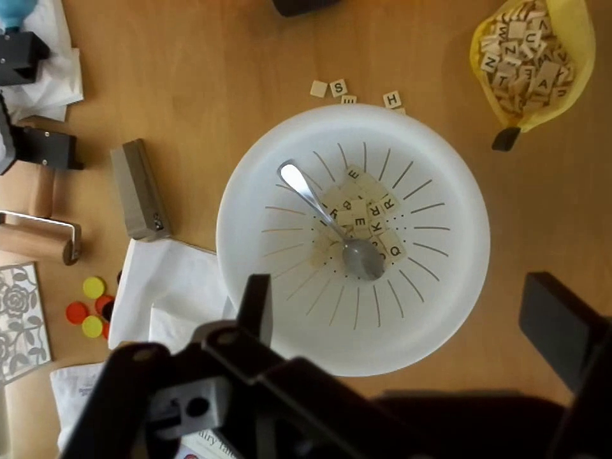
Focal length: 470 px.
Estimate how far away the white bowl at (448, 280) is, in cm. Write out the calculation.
Real size: about 26.8 cm
Edge pixels: (224, 193), (483, 285)
Apparent size = sqrt((483 - 224)^2 + (285 - 193)^2) = 275 px
Distance = focal length * real size / apparent size = 470 * 26.8 / 275 = 45.8 cm
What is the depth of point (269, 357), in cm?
10.6
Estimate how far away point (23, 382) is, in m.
0.74
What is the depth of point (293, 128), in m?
0.46
